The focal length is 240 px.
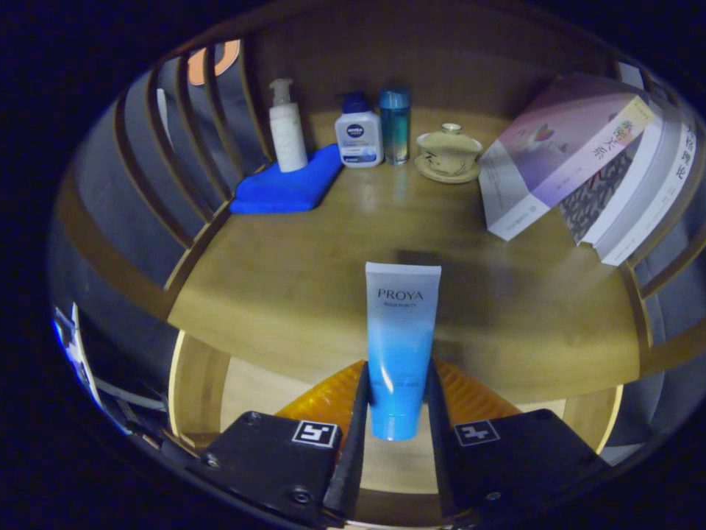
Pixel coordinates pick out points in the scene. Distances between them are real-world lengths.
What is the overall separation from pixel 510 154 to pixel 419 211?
5.21 inches

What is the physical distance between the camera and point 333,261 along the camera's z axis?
22.3 cm

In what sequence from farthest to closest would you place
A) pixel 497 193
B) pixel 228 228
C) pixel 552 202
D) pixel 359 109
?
pixel 228 228, pixel 359 109, pixel 497 193, pixel 552 202

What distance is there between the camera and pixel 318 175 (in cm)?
29.5

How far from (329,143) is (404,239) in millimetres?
247

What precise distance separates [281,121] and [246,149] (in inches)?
3.23

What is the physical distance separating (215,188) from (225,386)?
1.061ft

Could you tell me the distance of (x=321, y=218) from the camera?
267 millimetres

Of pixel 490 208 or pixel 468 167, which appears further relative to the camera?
pixel 468 167

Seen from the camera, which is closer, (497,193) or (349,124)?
(497,193)

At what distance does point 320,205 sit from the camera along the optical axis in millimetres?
283

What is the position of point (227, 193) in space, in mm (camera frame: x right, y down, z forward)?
(-192, -118, 300)

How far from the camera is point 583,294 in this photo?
14.4 centimetres

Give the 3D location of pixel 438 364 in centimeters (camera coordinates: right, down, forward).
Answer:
(4.8, 6.7, 12.1)

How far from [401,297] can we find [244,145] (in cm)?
36.2

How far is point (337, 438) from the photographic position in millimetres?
58

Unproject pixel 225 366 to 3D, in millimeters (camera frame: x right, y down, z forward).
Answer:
(-202, 168, 283)

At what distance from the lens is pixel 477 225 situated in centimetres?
22.0

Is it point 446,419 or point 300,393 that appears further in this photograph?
point 300,393

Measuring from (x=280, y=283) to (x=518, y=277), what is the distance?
0.221 metres

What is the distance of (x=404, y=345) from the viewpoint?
113 millimetres

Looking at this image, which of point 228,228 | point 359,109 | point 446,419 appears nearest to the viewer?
point 446,419

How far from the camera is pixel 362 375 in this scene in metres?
0.117
